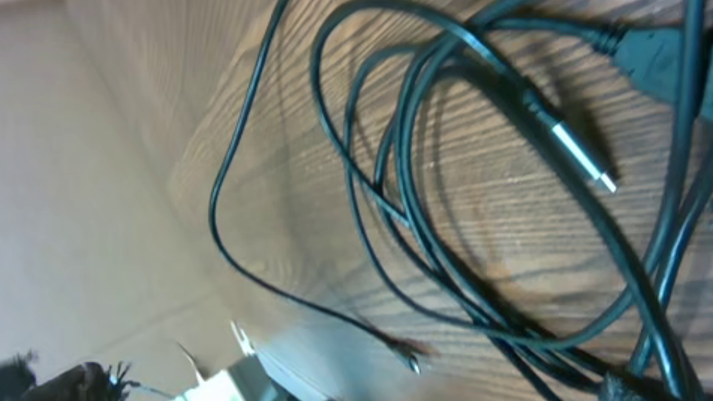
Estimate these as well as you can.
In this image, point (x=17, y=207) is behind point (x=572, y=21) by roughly 0.729 metres.
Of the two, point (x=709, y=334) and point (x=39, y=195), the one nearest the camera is point (x=709, y=334).
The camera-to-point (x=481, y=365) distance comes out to 0.259 metres.
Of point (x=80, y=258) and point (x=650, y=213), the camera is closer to point (x=650, y=213).
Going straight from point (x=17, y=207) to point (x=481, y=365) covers 0.901 metres.
